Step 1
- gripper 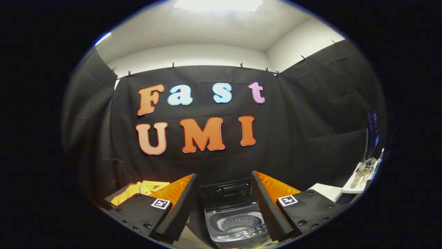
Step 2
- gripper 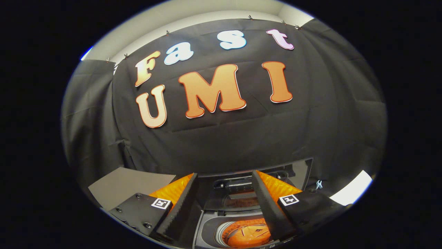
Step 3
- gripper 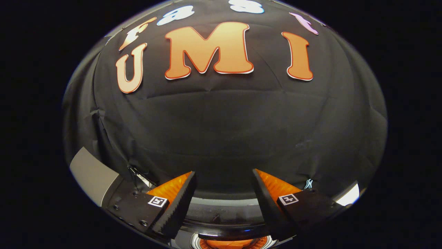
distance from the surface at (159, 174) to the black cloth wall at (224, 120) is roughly 28.1 in
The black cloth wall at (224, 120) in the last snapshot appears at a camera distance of 19.0 in.
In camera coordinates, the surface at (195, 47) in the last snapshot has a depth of 13.4 in.
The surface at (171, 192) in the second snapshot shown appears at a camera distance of 3.4 in.
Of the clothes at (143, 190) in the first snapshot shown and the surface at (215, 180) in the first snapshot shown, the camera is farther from the surface at (215, 180) in the first snapshot shown.
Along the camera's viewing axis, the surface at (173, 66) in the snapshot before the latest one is 24.2 in out.
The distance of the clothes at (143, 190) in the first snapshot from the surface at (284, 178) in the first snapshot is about 54.2 in.
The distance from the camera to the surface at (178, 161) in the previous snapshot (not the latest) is 28.3 in.
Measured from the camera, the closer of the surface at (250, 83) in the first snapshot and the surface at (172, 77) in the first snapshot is the surface at (172, 77) in the first snapshot.
